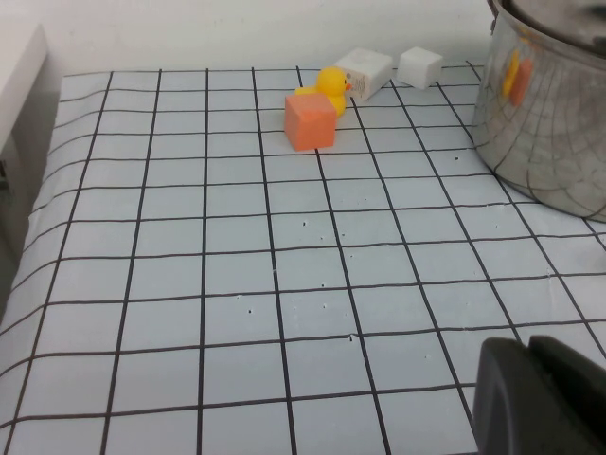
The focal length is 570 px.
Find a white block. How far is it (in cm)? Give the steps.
Pixel: (369, 68)
Endpoints: (350, 53), (380, 87)
Size in the image = √((380 − 350)² + (87 − 53)²) = 45 px
Actual size ≈ 4.8 cm
Depth = focal length × actual size / size in the image = 570 × 4.8 / 45 = 60.8 cm
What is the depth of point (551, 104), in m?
0.410
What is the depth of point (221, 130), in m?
0.531
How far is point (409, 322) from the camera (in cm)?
36.0
